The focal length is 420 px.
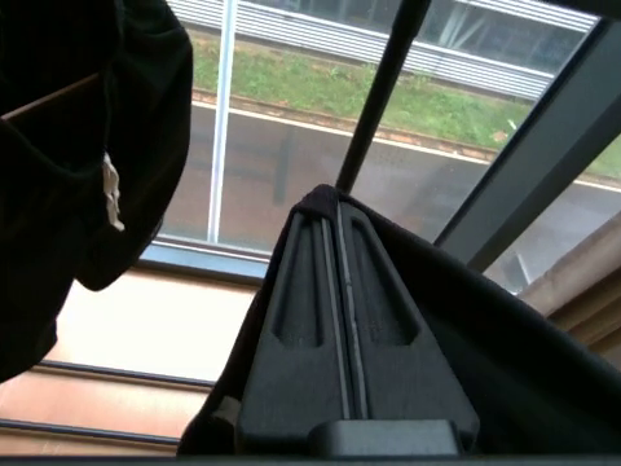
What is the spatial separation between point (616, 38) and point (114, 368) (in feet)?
4.49

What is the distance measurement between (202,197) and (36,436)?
0.79m

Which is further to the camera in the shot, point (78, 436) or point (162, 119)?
point (78, 436)

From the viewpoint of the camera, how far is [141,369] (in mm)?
1215

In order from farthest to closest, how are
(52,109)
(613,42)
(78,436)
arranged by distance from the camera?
(78,436) → (613,42) → (52,109)

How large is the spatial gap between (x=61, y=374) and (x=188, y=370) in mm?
349

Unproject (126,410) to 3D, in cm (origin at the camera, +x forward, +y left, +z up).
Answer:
(113.4, 50.8, -49.1)

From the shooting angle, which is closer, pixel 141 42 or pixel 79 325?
pixel 141 42

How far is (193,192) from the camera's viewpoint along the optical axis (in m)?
1.32

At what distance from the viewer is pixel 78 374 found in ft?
3.82

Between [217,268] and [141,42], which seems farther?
[217,268]

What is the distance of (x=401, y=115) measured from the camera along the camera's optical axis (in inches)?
41.62

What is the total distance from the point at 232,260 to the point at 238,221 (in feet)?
0.52

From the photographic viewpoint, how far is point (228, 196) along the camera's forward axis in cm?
133.3

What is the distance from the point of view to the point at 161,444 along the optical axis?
3.621 feet

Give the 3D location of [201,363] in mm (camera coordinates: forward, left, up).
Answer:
(1273, 335, -398)

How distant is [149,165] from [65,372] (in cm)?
93.5

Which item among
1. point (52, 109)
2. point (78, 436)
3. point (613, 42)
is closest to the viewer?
point (52, 109)

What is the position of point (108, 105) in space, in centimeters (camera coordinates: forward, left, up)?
(40.7, 20.0, 12.6)

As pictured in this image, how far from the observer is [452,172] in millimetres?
1224

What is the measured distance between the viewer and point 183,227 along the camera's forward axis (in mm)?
1453

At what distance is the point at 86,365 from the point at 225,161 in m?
0.71

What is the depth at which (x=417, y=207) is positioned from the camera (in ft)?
4.42
